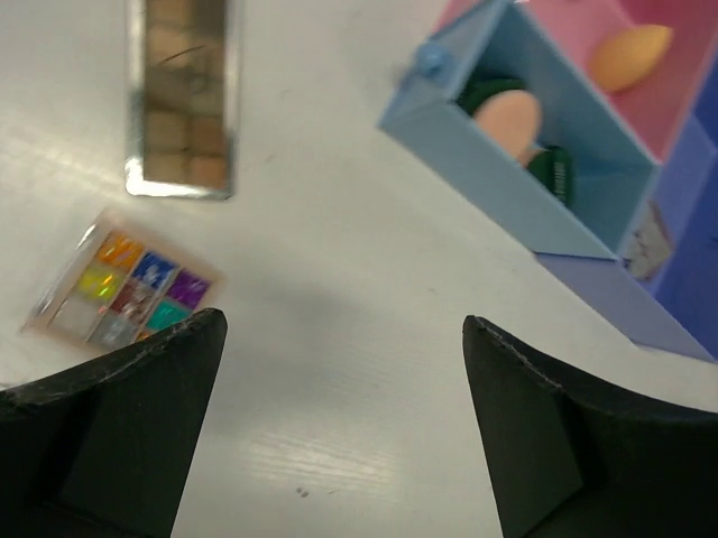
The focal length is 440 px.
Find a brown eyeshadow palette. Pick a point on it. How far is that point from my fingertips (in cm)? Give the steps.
Where the fingertips would meet: at (341, 322), depth ≈ 14.9 cm
Brown eyeshadow palette: at (181, 77), depth ≈ 22.6 cm
Forward = object depth − fingertip depth = 22.6 − 14.9 = 7.7 cm
Right of the fingertips ≈ -8.6 cm
Down from the fingertips ≈ -11.8 cm
Distance = √(forward² + right² + down²) = √(7.7² + (-8.6)² + (-11.8)²) = 16.5 cm
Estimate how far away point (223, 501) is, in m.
0.26
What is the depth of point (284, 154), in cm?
26.0
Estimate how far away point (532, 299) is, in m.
0.36
